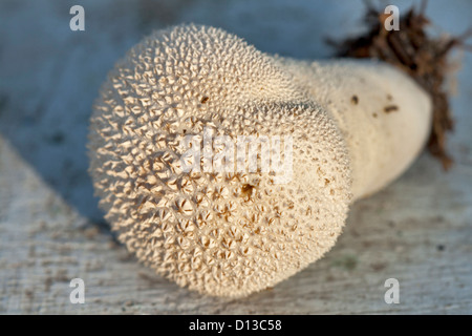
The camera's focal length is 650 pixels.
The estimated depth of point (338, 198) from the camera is 0.101 meters.
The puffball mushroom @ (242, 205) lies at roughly 0.097 meters from the camera.
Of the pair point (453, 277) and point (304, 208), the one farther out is point (453, 277).
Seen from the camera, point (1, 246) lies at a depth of 0.121 meters.
